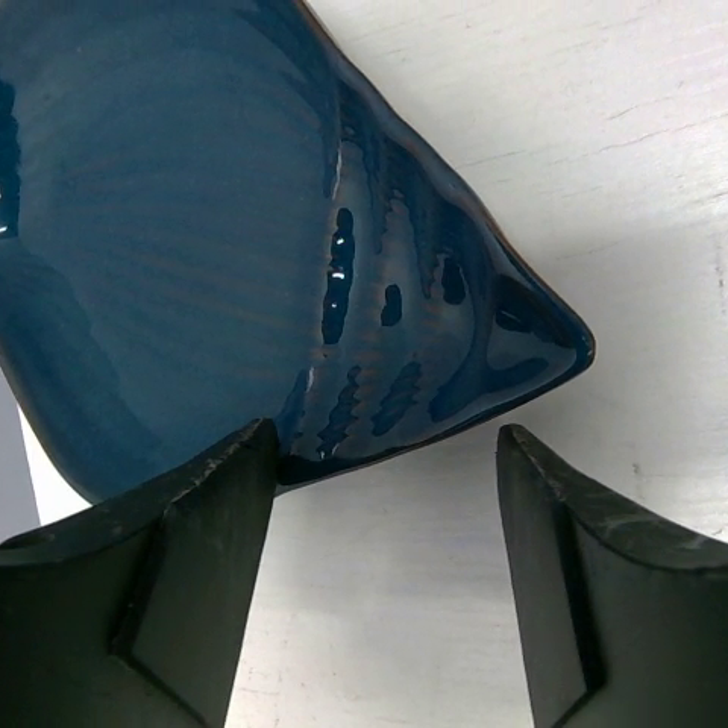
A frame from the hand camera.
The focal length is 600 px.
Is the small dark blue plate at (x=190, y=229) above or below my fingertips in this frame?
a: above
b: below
a: above
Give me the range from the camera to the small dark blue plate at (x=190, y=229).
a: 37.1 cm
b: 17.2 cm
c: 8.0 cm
b: 17.2 cm
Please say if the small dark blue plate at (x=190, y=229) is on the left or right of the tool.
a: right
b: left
b: left
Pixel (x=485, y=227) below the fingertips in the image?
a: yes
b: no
b: no
